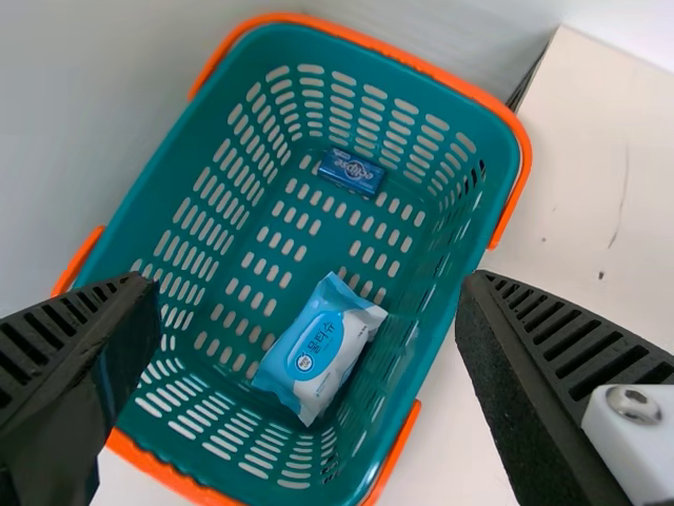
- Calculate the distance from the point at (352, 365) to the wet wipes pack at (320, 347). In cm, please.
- Somewhere around 3.9 centimetres.
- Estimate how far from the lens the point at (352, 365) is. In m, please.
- Looks like 0.438 metres.
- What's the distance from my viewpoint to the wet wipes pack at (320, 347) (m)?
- I'd estimate 0.433 metres.
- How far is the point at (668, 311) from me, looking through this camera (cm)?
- The point at (668, 311) sits about 35.4 centimetres away.
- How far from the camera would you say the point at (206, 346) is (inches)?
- About 19.1 inches.
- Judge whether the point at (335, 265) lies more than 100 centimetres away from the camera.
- no
